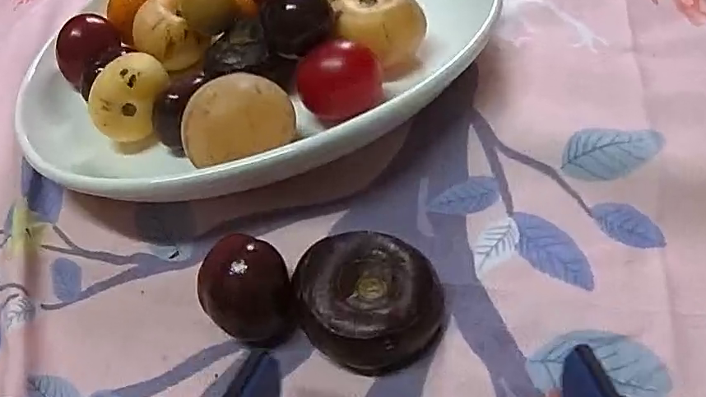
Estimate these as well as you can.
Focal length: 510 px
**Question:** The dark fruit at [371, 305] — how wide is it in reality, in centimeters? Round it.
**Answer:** approximately 4 cm

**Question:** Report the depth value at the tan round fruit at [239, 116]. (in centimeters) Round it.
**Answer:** approximately 16 cm

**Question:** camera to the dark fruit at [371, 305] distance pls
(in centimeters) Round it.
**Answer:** approximately 14 cm

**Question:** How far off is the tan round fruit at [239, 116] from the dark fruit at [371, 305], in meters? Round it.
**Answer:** approximately 0.08 m

